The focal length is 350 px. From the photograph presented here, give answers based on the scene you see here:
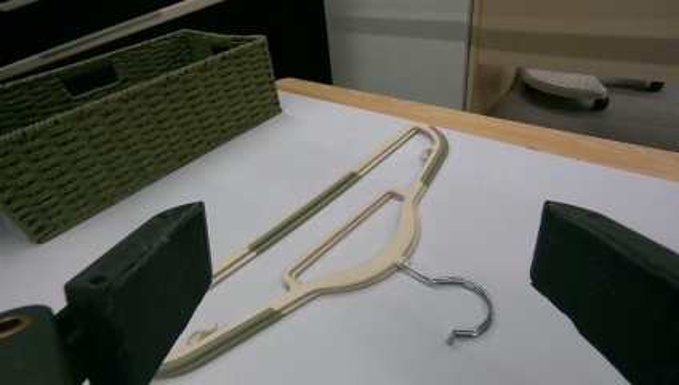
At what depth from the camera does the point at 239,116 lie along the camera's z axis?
0.527 metres

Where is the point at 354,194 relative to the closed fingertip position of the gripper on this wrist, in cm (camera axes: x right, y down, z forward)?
(0.9, -0.3, 27.1)

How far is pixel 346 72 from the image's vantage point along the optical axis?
183.9cm

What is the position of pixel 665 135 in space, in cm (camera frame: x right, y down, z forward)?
(130.7, -22.6, 138.5)

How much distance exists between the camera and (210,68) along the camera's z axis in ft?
1.551

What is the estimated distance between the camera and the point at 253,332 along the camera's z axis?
26.3 centimetres

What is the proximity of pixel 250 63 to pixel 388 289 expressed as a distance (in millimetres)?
396

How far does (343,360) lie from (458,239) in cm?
14.6

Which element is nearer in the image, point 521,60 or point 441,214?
point 441,214

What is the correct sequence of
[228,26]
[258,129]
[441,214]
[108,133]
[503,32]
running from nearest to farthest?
1. [441,214]
2. [108,133]
3. [258,129]
4. [228,26]
5. [503,32]

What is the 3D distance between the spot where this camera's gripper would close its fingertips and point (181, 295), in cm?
5.9

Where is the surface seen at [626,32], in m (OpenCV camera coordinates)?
(0.908, -0.501, 1.090)

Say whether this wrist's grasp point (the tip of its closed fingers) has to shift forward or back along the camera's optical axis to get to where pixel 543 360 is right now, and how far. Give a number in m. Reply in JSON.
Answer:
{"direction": "forward", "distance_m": 0.109}

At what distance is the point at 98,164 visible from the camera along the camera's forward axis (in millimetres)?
404

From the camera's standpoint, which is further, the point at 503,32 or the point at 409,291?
the point at 503,32

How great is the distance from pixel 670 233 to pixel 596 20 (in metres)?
1.170

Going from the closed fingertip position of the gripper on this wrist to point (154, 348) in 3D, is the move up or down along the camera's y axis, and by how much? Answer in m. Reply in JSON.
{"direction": "down", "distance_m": 0.023}

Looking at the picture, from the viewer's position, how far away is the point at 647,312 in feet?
0.202

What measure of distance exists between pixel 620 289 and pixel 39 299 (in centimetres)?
42.8

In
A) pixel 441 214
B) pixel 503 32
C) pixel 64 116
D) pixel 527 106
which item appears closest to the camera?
pixel 441 214

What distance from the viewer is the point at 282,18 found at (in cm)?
138.5

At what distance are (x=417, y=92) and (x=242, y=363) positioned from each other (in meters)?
1.590

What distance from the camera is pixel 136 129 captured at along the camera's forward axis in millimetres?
424

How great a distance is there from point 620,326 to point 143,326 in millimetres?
91

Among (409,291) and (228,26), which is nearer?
(409,291)

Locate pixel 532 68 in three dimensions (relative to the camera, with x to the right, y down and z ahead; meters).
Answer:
(0.740, -0.473, 1.322)

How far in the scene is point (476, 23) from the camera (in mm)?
1365
